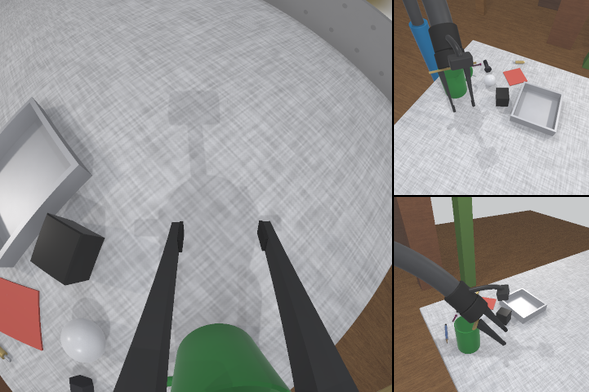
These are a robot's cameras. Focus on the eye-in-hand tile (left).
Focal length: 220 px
The estimated depth of the block at (66, 250) from the camera is fifteen centimetres.
In the comparison between the spot at (331, 162) and the spot at (317, 285), the closer to the camera is the spot at (317, 285).
In this image, the depth of the tile at (20, 312) is roughly seventeen centimetres.
The distance between the lens and the spot at (325, 11) is twenty-four centimetres.
Of the spot at (205, 63) and the tray at (21, 183), the more distant from the viewpoint is the spot at (205, 63).
The Euclidean distance from the block at (66, 250) to the tile at (20, 312) measures thirteen centimetres.
